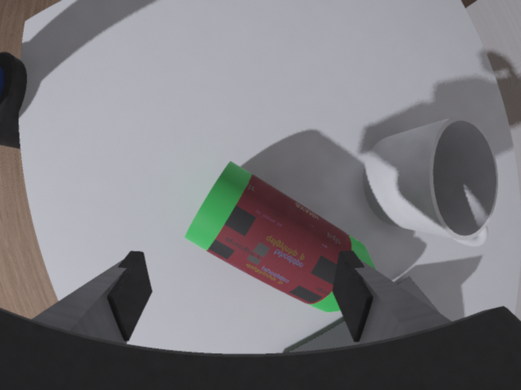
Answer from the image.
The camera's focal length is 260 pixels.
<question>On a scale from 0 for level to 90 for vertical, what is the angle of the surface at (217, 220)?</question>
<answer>10 degrees</answer>
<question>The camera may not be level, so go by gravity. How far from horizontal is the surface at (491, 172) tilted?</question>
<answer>89 degrees</answer>
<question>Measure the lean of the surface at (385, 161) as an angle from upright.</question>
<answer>0 degrees</answer>
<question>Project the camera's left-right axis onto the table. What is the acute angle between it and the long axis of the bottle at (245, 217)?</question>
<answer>31 degrees</answer>
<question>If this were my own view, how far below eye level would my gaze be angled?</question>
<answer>82 degrees</answer>
